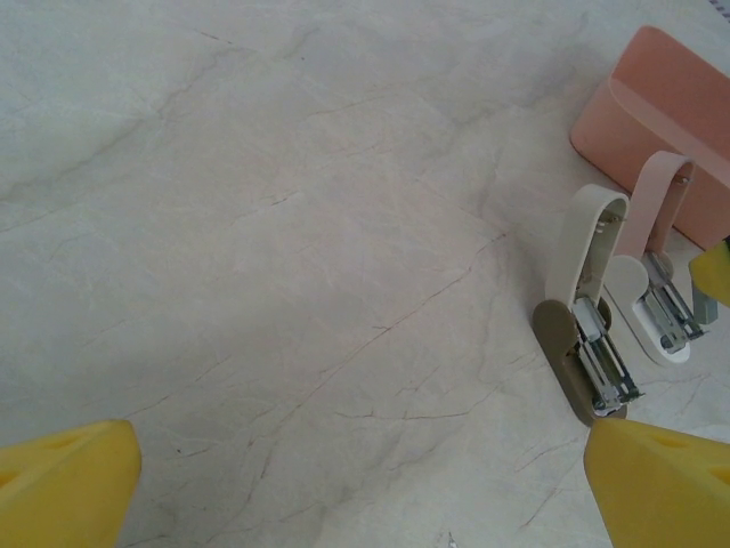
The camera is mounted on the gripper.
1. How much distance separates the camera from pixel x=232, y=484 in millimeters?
about 159 mm
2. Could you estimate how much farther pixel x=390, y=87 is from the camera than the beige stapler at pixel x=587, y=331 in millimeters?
about 67 mm
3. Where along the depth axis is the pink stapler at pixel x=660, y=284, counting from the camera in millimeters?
about 243 mm
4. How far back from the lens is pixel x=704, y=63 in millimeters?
about 336 mm
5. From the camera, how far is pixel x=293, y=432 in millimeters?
about 173 mm
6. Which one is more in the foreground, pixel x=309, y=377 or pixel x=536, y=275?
pixel x=309, y=377
